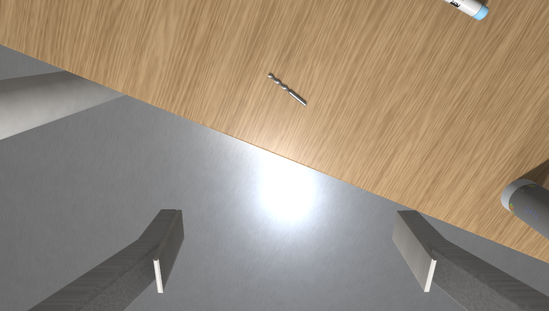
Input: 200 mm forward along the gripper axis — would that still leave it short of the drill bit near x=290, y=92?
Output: yes
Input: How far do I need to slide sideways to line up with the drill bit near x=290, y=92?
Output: 19 mm right
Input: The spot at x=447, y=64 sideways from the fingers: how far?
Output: 196 mm right
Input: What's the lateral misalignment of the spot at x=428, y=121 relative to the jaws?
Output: 185 mm right
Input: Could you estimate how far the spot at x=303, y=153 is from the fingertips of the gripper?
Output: about 278 mm
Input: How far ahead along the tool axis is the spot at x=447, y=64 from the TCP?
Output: about 263 mm
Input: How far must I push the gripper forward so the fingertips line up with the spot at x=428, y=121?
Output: about 262 mm
